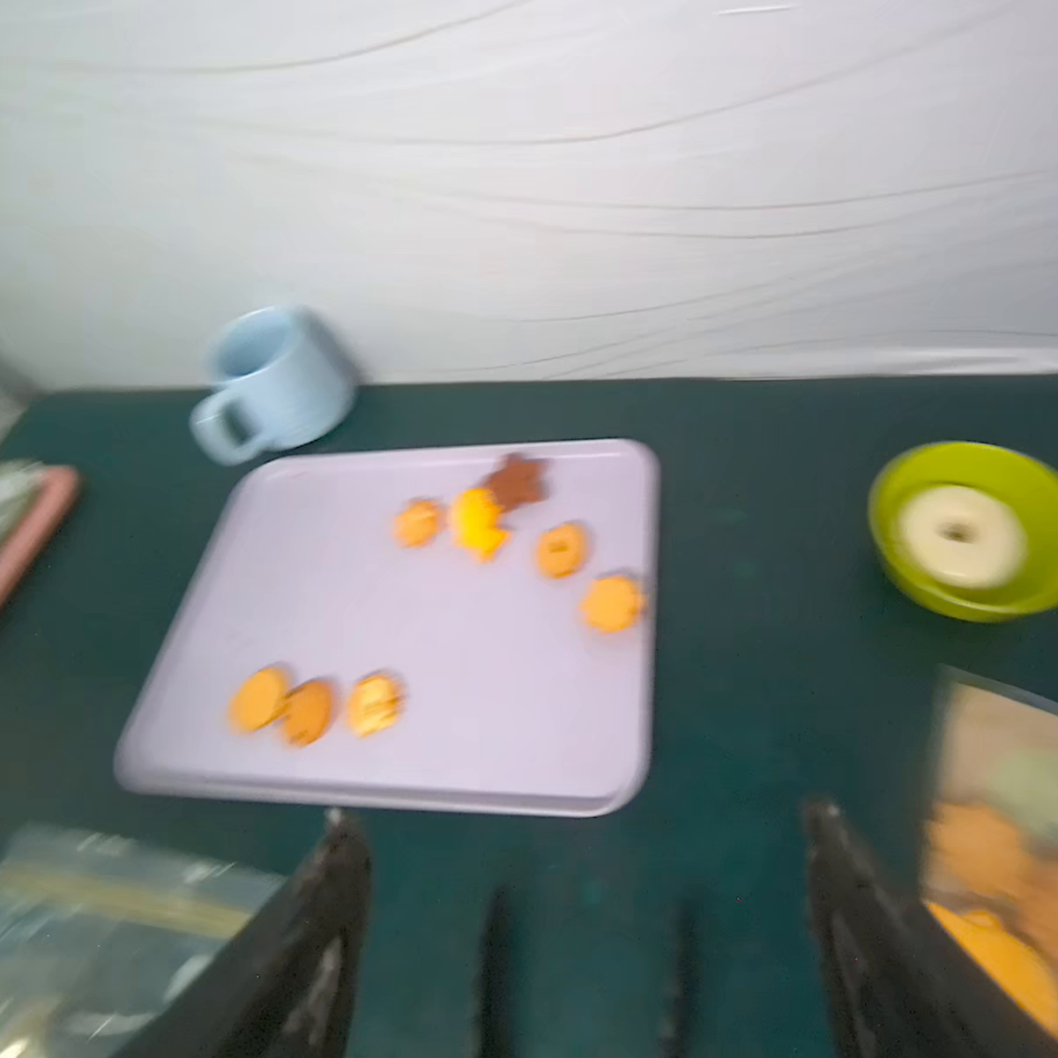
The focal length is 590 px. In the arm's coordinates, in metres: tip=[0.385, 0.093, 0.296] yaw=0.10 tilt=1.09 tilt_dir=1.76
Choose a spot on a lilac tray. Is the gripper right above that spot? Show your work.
Lilac tray: at (519, 733)
Spot straight below the gripper: (681, 934)
Error right in the image ≈ -0.097 m
Error up in the image ≈ 0.105 m
Image right, in the arm's axes = (cos(yaw), sin(yaw)) = (cos(0.10), sin(0.10)) = (0.995, 0.100)
Image up, in the arm's axes = (-sin(yaw), cos(yaw)) = (-0.100, 0.995)
Move = error right * image right + error up * image up = -0.097 * (0.995, 0.100) + 0.105 * (-0.100, 0.995) = (-0.107, 0.095) m
Target = tip + move = (0.385, 0.093) + (-0.107, 0.095) = (0.278, 0.188) m
Distance to move = sqrt((-0.107)^2 + 0.095^2) = 0.143 m
Lined up (within 0.02 m)? 0.143 >= 0.02, so no
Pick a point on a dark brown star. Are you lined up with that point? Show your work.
Dark brown star: at (513, 482)
Spot straight below the gripper: (681, 934)
Error right in the image ≈ -0.112 m
Error up in the image ≈ 0.295 m
Image right, in the arm's axes = (cos(yaw), sin(yaw)) = (cos(0.10), sin(0.10)) = (0.995, 0.100)
Image up, in the arm's axes = (-sin(yaw), cos(yaw)) = (-0.100, 0.995)
Move = error right * image right + error up * image up = -0.112 * (0.995, 0.100) + 0.295 * (-0.100, 0.995) = (-0.141, 0.282) m
Target = tip + move = (0.385, 0.093) + (-0.141, 0.282) = (0.244, 0.375) m
Distance to move = sqrt((-0.141)^2 + 0.282^2) = 0.315 m
Lined up (within 0.02 m)? 0.315 >= 0.02, so no
